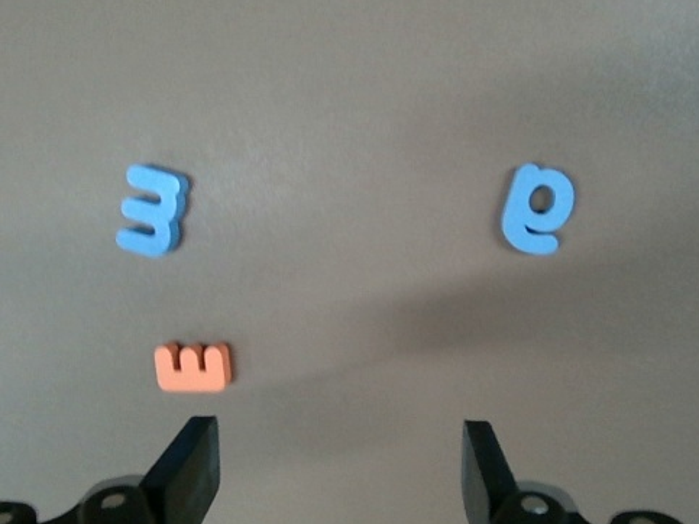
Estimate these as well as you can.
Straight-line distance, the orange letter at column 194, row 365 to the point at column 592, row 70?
20.3 cm
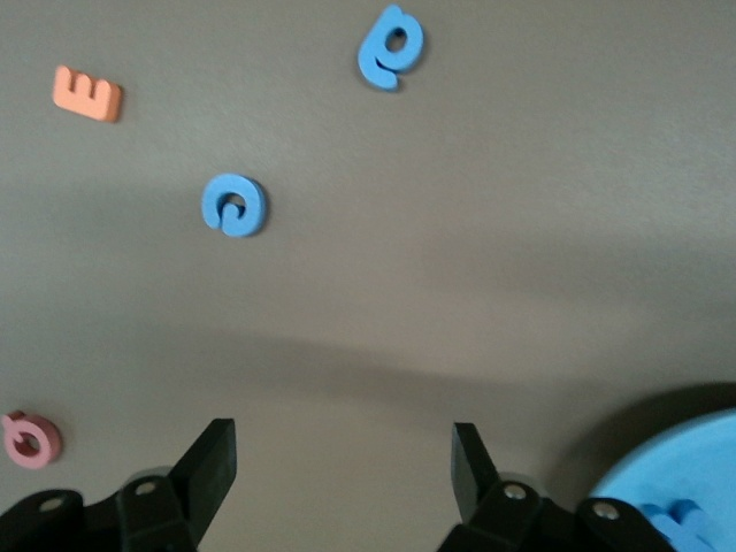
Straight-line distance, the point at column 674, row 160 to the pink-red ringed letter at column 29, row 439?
39.8 cm
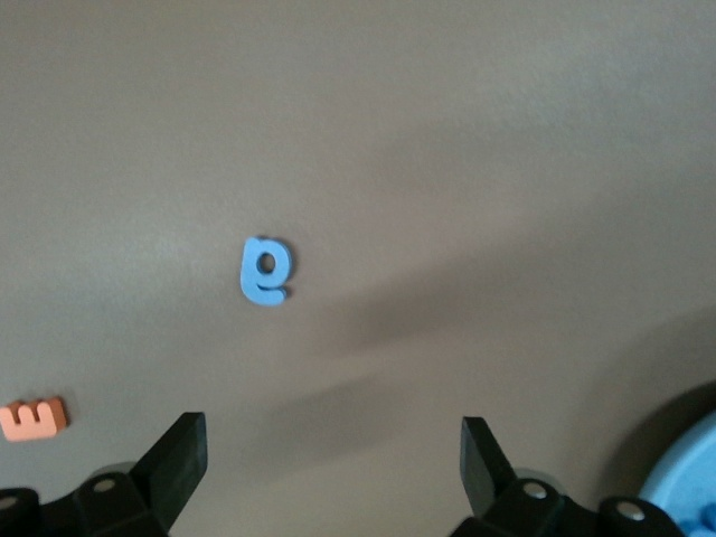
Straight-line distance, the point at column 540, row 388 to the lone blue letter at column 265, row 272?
15.8 cm
